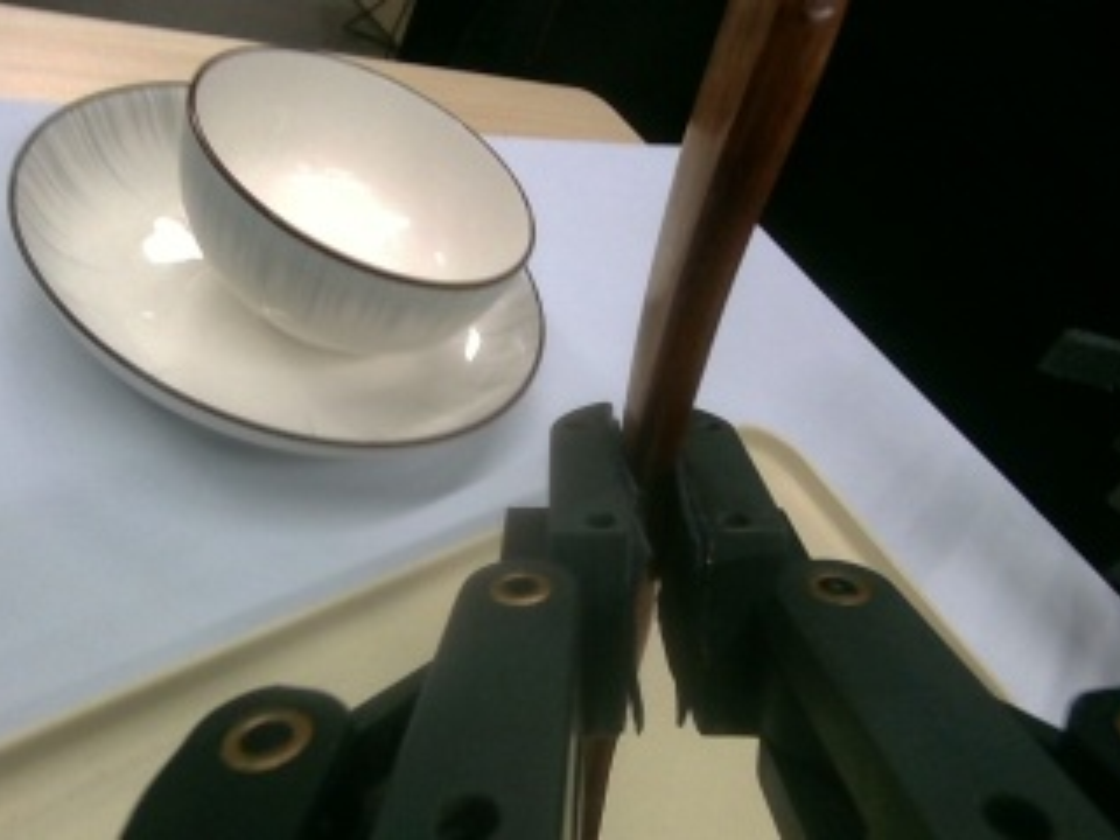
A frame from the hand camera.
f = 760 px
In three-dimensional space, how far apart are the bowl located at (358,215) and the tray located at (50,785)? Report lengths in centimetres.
20.5 centimetres.
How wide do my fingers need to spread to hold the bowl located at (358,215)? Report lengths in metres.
0.099 metres.
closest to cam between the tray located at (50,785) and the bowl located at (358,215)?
The tray.
